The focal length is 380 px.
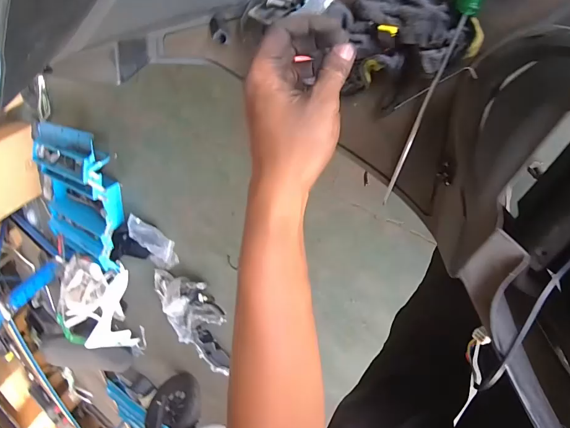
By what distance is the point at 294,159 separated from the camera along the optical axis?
10.16 inches

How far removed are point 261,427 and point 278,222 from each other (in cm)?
15.7

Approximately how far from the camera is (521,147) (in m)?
0.223

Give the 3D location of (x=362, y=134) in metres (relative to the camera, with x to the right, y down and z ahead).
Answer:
(0.103, -0.112, 0.516)

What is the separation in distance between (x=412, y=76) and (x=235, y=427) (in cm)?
42.6

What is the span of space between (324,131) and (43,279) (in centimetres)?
225.9

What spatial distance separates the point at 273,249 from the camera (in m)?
0.271

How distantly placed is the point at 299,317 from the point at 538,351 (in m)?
0.316

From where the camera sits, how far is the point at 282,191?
0.263 metres

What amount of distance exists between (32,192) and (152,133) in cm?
130.5

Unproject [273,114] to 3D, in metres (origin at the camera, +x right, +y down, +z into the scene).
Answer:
(-0.010, -0.068, 0.256)

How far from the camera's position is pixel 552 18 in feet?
0.996

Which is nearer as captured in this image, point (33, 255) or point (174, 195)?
point (174, 195)

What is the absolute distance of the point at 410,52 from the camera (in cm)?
42.4

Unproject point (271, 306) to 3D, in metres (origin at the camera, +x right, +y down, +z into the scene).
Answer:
(-0.011, 0.066, 0.273)

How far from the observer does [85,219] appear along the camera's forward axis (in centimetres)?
159.5

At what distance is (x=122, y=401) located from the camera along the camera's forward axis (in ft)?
7.860

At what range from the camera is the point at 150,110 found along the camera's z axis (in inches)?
51.15

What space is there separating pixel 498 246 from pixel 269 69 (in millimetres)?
197
